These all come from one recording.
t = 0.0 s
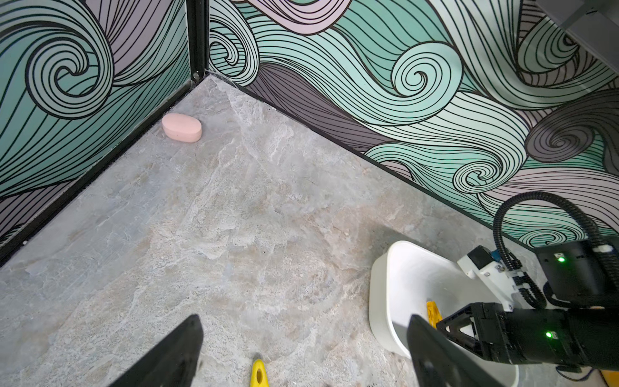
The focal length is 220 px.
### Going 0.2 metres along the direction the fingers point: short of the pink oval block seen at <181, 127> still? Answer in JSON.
{"answer": true}

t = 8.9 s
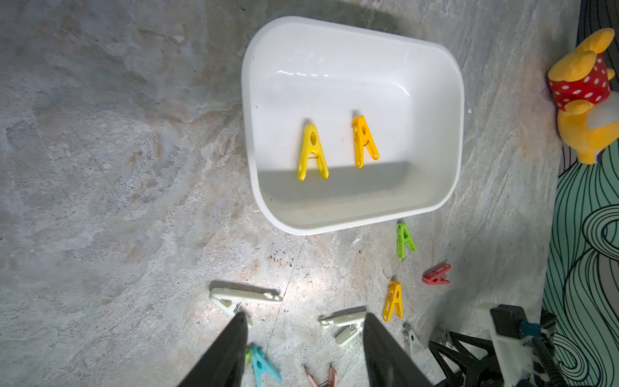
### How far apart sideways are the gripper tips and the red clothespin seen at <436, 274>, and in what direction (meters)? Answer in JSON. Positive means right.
{"right_m": 0.209}

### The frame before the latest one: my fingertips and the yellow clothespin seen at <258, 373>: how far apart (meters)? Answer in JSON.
{"answer_m": 0.238}

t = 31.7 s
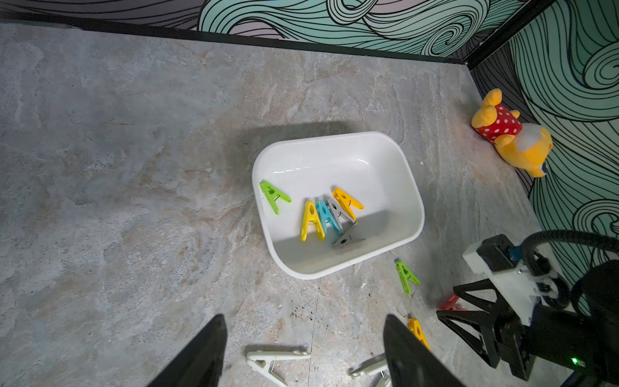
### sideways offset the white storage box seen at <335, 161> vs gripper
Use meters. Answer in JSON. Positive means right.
{"right_m": 0.051}

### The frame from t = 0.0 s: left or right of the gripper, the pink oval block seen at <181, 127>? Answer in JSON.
{"answer": "left"}

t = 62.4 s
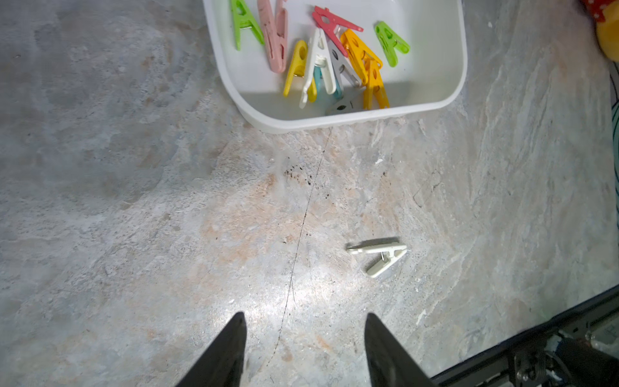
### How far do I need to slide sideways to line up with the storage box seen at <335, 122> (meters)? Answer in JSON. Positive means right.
{"right_m": 0.025}

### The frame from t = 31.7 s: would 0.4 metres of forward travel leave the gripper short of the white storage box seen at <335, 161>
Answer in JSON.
{"answer": false}

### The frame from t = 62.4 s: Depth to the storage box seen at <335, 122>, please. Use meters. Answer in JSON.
{"answer_m": 0.184}

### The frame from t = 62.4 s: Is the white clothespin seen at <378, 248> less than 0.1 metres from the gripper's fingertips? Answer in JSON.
{"answer": false}

